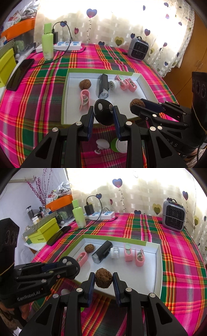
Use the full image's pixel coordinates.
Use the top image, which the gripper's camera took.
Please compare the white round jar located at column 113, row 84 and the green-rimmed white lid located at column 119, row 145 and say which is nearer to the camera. The green-rimmed white lid.
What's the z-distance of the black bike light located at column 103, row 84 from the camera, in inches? 7.6in, roughly.
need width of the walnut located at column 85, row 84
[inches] The walnut located at column 85, row 84: about 1.2in.
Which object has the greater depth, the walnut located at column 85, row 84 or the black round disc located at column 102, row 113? The walnut is further.
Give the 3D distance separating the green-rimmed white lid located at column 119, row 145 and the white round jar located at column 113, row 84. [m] Around 0.146m.
